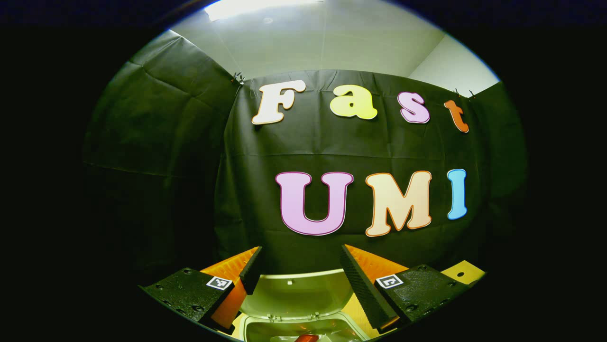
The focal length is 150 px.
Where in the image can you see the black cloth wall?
(332, 147)
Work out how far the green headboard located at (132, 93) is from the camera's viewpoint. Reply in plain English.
I can't answer that: there isn't a green headboard in the photo.
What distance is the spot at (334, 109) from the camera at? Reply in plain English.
Measured from the camera, the spot at (334, 109) is 0.642 m away.
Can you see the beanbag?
No.
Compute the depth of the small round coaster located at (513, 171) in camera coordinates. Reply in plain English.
The camera can't see the small round coaster from here.
